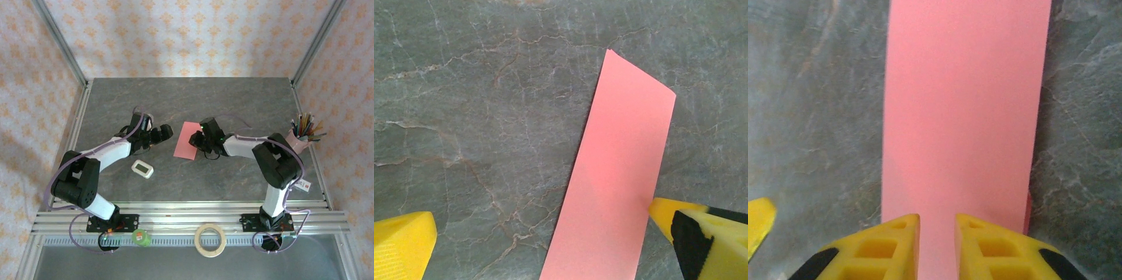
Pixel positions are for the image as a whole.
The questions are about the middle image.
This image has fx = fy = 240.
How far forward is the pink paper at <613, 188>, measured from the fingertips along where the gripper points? 10.1 cm
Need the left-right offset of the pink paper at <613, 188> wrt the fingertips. Right: 5.4 cm
